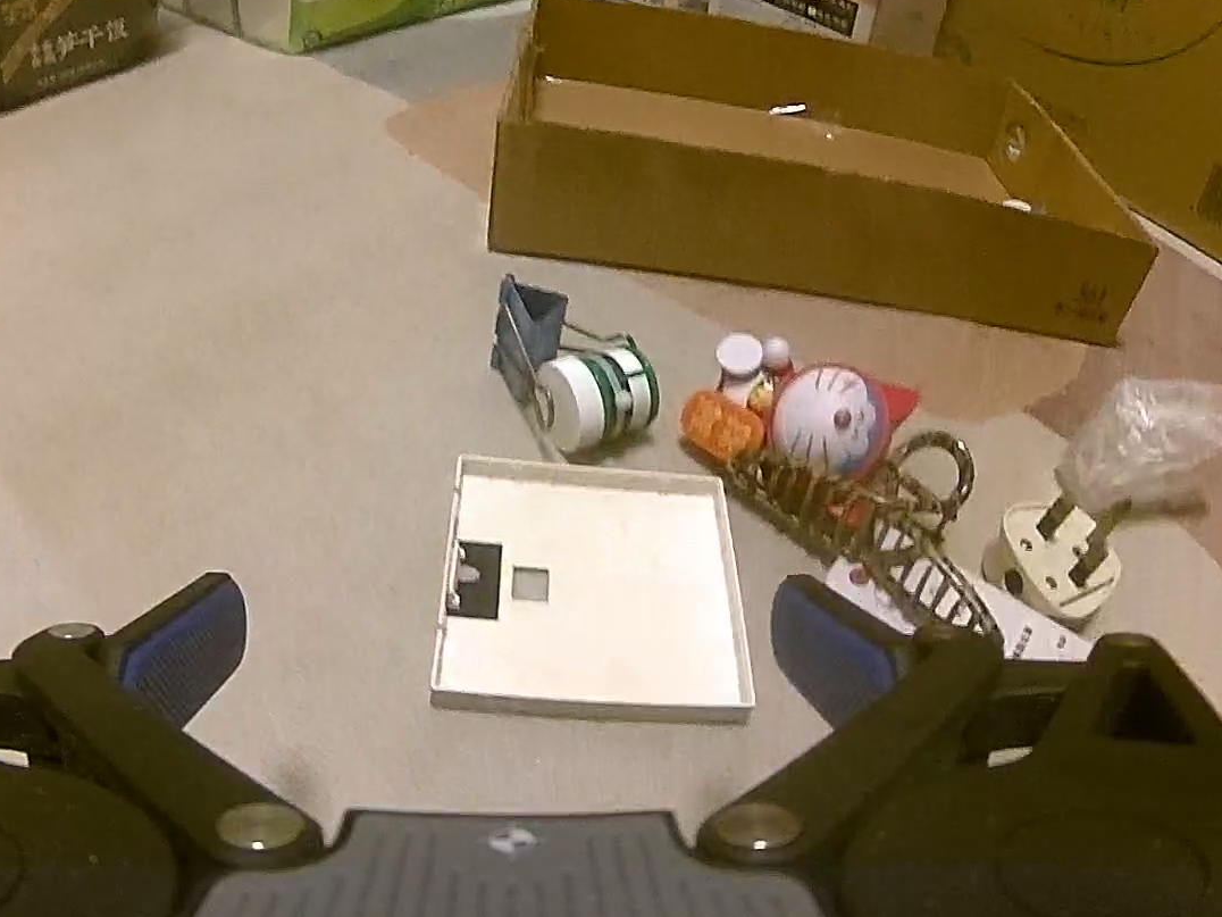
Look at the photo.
Input: Which way, right or left in the camera's view, would the white plug move if kicked on the side turned away from the blue binder clip?
Output: Left
Input: After rotating the image 360 degrees, does the blue binder clip appear to the left of the white plug?
Output: Yes
Input: If I pad the canvas so the open cardboard box at <806, 238> ends up centred, which side needs no padding, left or right?
Output: Left
Input: Measuring distance in pixels from the image's bottom edge, which of the white plug or the blue binder clip is closer?
Output: The white plug
Input: Viewing this photo on a small screen that starts at the top and scrolls down, which of the blue binder clip or the white plug comes into view first?
Output: The blue binder clip
